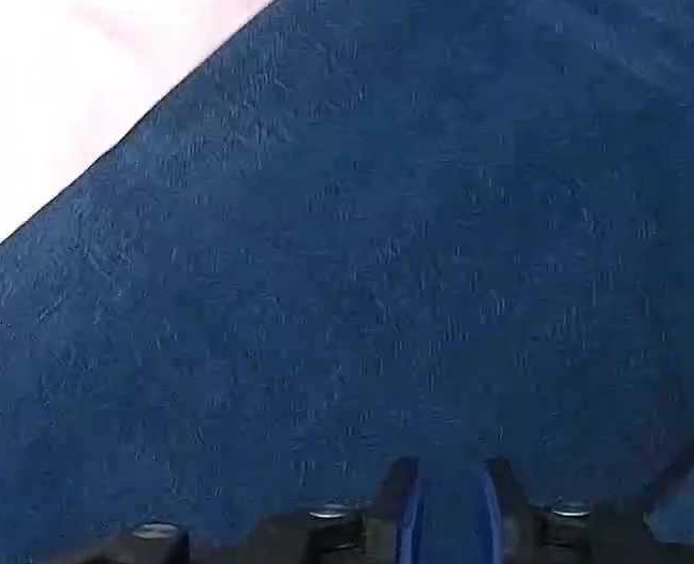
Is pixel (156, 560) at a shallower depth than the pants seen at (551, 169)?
yes
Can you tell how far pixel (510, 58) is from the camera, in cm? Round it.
Pixel (510, 58) sits about 21 centimetres away.
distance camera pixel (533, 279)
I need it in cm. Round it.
Pixel (533, 279) sits about 18 centimetres away.
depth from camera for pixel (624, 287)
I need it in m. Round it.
About 0.17 metres.
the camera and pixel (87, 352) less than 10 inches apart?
yes
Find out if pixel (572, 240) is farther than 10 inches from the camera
no
